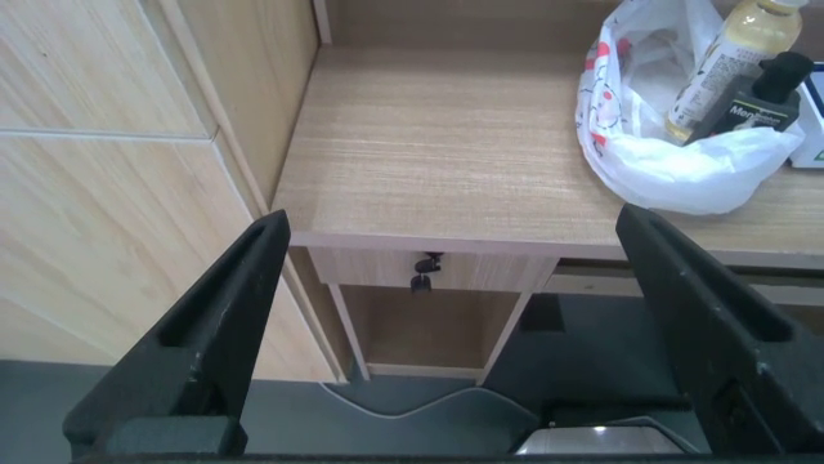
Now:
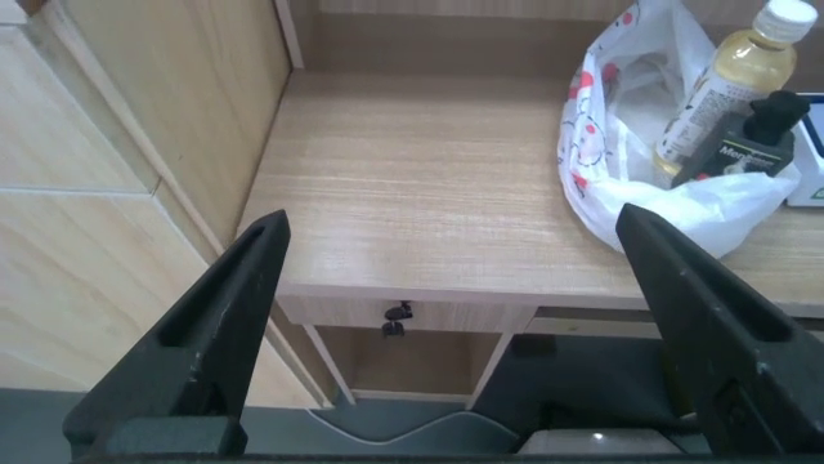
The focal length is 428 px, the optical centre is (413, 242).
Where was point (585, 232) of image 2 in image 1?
[603, 189]
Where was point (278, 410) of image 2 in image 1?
[294, 385]
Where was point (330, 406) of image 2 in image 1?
[345, 382]
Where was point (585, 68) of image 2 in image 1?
[601, 40]
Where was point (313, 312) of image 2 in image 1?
[343, 267]
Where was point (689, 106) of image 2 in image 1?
[700, 71]
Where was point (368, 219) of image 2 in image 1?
[400, 178]
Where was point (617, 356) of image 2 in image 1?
[623, 335]
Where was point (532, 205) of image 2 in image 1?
[552, 166]
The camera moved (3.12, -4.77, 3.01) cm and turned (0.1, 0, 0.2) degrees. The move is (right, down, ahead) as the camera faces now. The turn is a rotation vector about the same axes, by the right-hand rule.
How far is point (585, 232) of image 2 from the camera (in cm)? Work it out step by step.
In image 1: (603, 189)
Lens distortion: small
Without the rotation = (603, 189) rotated by (-0.1, 0, -0.2) degrees = (603, 189)
Parallax in y = 189 − 232 = -43 px
Pixels from centre = 189 − 242 = -53 px
Depth = (focal length × move down − pixels from centre × move ahead) / parallax = (428 × (-4.77) − (-53) × 3.01) / (-43) = (-2041.56 − (-159.53)) / (-43) = -1882.03 / (-43) = 43.8 cm
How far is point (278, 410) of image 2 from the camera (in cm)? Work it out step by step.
In image 1: (294, 385)
Lens distortion: small
Without the rotation = (294, 385) rotated by (-0.1, 0, -0.2) degrees = (294, 386)
Parallax in y = 386 − 410 = -24 px
Pixels from centre = 386 − 242 = 144 px
Depth = (focal length × move down − pixels from centre × move ahead) / parallax = (428 × (-4.77) − 144 × 3.01) / (-24) = (-2041.56 − 433.44) / (-24) = -2475 / (-24) = 103.1 cm
